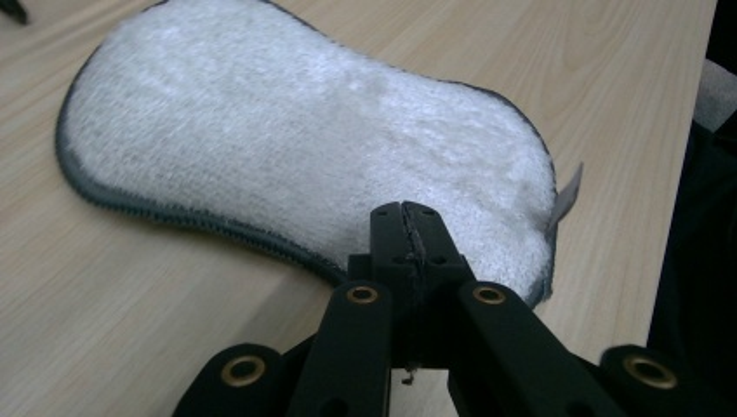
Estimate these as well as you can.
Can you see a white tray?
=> no
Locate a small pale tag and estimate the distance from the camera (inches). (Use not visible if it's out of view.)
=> (x=567, y=193), 6.0 in
